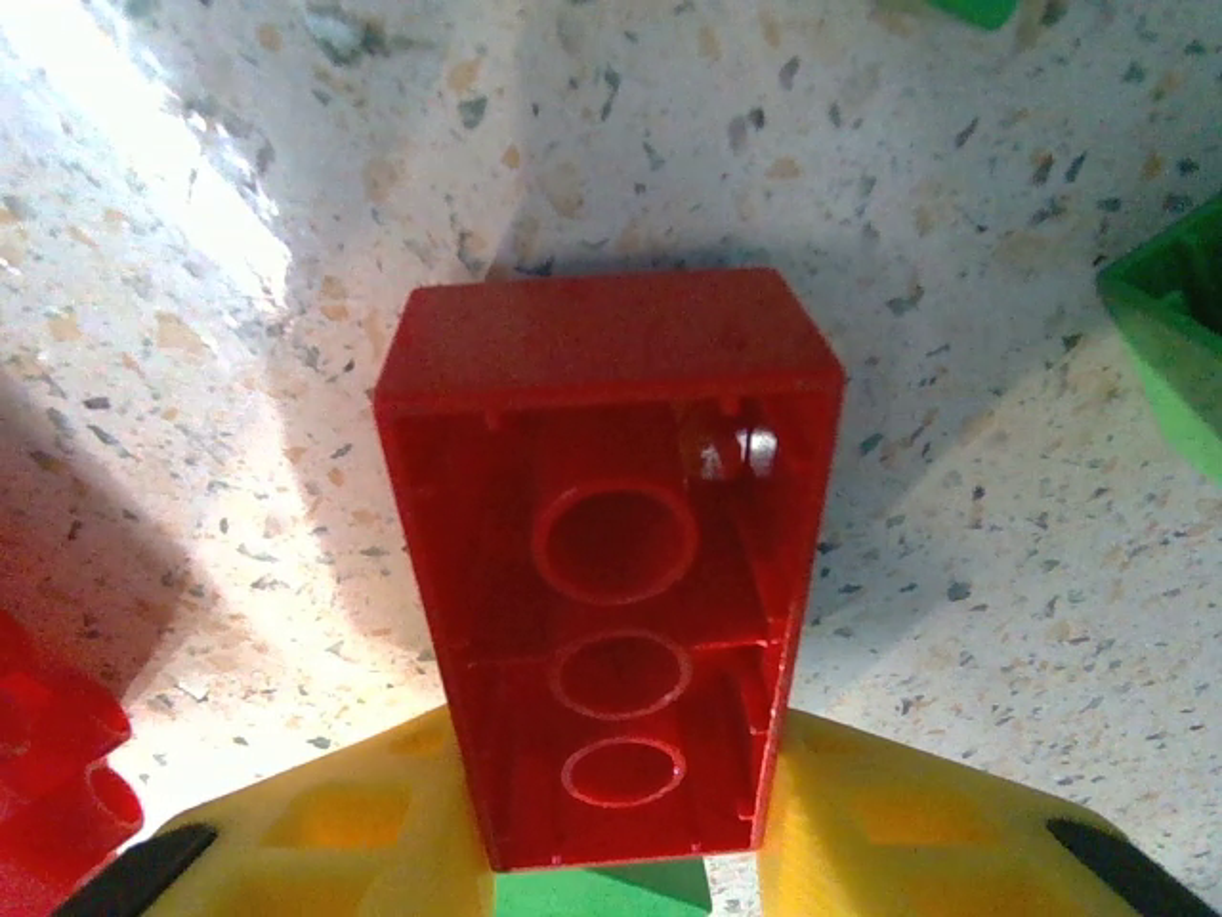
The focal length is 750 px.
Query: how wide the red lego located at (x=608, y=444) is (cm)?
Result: approximately 3 cm
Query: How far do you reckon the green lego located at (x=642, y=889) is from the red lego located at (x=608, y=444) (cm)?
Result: approximately 8 cm
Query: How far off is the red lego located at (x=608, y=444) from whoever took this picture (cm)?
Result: approximately 6 cm
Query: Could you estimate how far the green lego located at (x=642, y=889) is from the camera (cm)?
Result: approximately 11 cm
